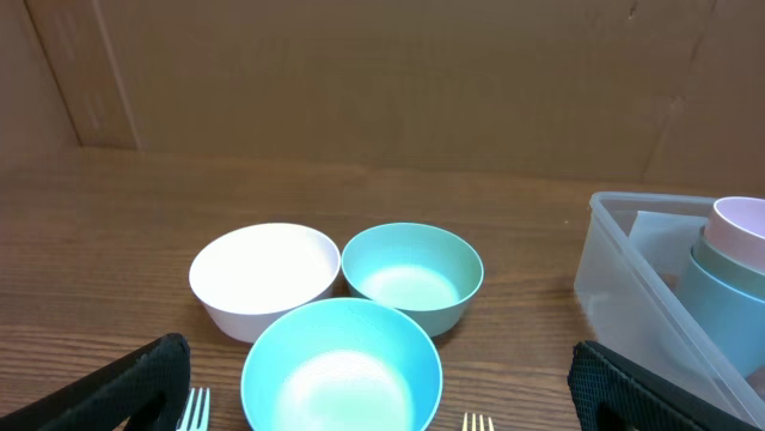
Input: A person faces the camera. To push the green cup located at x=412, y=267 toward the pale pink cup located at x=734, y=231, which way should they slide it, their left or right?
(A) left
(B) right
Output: A
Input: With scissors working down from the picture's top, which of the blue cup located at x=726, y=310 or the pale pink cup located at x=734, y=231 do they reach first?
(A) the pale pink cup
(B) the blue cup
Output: A
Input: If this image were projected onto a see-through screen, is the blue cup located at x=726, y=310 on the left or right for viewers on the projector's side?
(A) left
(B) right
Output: B
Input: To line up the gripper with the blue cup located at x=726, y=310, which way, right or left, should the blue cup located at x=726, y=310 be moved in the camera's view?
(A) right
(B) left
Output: B
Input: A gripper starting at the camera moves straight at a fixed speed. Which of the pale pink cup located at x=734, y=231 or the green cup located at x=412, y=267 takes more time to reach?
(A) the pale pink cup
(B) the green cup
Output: B
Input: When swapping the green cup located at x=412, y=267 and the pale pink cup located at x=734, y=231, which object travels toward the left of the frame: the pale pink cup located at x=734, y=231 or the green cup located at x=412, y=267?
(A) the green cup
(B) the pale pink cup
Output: B
